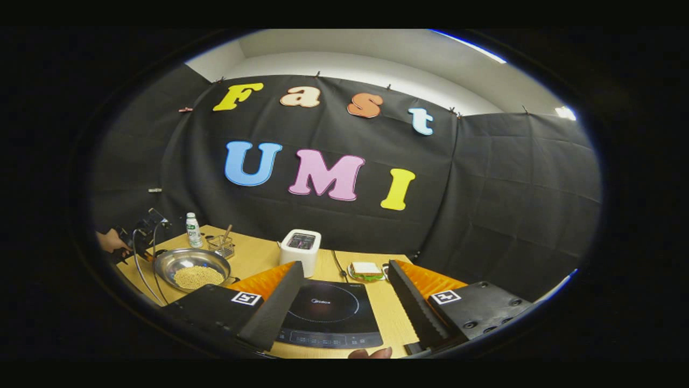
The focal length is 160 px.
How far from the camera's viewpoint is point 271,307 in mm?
66

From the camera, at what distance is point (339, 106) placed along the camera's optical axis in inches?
28.65

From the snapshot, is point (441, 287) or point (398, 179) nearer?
point (441, 287)

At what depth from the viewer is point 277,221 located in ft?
2.718

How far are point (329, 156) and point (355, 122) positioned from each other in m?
0.261

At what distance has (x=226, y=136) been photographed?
2.127 ft

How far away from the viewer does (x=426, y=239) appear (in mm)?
1007

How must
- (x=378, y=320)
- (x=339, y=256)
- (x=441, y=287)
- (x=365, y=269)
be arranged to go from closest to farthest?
(x=441, y=287)
(x=378, y=320)
(x=365, y=269)
(x=339, y=256)

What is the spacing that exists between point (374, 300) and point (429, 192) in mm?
777

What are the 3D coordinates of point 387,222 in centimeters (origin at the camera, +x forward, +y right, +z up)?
(91.1, 24.5, -10.2)

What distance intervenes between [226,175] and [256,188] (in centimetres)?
23.7

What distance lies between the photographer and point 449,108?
0.776m

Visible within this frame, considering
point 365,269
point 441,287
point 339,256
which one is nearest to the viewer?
point 441,287

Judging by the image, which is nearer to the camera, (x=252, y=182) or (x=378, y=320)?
(x=378, y=320)

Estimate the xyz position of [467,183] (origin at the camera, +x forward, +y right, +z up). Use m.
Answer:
(0.796, 0.782, 0.170)

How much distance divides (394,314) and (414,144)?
95.0 centimetres

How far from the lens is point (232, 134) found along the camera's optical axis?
2.193 feet

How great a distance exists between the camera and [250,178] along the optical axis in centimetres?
76.0

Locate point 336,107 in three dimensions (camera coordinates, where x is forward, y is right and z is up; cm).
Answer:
(72.4, -4.5, 61.4)

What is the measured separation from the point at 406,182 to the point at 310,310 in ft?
2.731

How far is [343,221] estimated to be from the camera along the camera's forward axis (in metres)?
0.873

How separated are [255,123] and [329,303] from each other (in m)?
1.013
